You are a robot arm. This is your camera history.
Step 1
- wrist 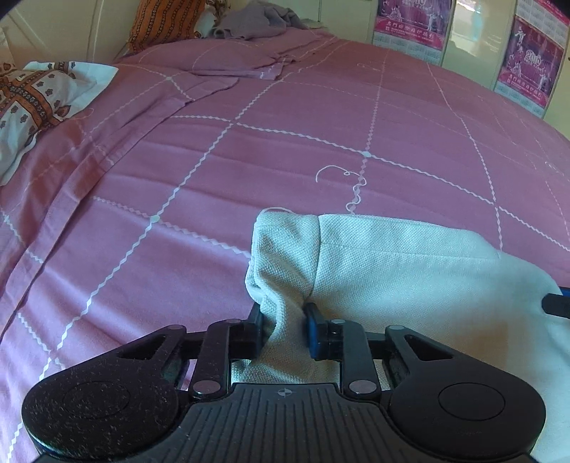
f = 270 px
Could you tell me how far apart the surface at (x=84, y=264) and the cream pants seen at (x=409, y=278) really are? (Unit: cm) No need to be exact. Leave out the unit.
24

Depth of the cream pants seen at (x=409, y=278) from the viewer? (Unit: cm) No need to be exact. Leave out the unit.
14

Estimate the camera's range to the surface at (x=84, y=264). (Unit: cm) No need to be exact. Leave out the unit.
17

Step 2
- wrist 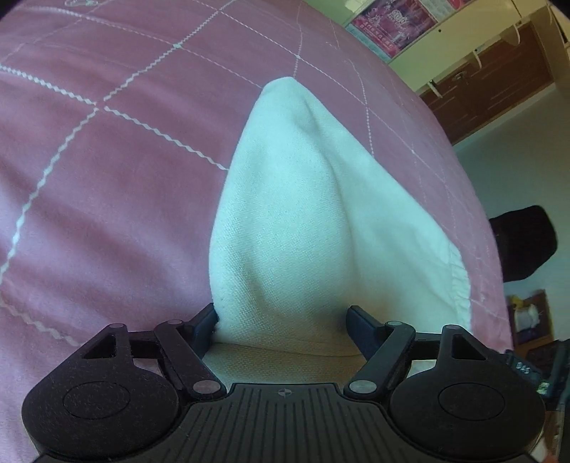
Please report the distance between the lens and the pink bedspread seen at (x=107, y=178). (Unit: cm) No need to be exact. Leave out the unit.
13

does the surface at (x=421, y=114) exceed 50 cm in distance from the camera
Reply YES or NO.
YES.

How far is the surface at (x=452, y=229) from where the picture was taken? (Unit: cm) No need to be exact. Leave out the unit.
50

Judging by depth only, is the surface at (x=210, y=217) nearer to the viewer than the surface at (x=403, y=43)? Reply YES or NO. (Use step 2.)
YES.

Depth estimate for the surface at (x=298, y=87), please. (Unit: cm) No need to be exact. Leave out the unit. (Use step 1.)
34

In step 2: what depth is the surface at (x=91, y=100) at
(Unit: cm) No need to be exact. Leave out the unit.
14

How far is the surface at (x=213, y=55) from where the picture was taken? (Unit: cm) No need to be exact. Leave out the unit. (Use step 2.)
24

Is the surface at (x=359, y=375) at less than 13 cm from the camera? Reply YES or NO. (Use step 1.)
YES.

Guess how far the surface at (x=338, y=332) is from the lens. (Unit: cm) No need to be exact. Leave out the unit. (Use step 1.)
9

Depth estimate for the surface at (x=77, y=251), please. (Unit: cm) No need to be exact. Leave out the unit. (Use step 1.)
18

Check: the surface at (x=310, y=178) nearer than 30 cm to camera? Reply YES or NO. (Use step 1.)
YES.

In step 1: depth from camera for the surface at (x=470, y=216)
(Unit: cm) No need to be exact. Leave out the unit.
20

